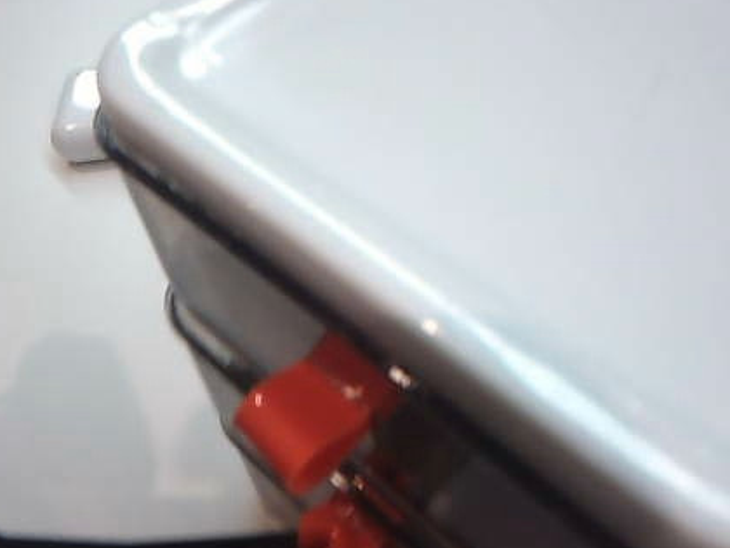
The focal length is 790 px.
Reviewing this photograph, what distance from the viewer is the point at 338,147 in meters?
0.11

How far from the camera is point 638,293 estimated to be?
0.313 feet

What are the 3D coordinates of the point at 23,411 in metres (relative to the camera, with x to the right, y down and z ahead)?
(-0.121, 0.049, 0.278)

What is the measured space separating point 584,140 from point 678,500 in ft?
0.17

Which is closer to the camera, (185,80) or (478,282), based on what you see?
(478,282)

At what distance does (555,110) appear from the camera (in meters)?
0.12

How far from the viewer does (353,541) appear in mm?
121

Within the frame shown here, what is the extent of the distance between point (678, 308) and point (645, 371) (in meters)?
0.01

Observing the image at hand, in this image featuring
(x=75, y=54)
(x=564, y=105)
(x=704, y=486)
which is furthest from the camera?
(x=75, y=54)

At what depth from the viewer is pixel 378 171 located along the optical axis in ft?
0.36

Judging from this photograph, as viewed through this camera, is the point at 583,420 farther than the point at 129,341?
No

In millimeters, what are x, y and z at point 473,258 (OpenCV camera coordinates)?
(13, -2, 98)

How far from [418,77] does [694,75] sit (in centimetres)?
4.1

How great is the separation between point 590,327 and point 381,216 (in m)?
0.03

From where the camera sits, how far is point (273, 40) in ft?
0.43

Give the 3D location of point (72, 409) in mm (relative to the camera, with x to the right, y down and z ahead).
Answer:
(-103, 48, 277)

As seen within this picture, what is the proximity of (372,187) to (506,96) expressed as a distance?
0.03 m

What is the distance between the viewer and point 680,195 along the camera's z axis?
0.11 m

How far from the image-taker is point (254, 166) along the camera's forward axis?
110 millimetres

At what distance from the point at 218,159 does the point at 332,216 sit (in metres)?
0.02

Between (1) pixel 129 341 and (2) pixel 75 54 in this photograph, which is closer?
(1) pixel 129 341

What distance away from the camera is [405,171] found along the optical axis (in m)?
0.11

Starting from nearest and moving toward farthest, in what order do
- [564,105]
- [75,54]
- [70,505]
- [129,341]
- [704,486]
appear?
[704,486] → [564,105] → [70,505] → [129,341] → [75,54]
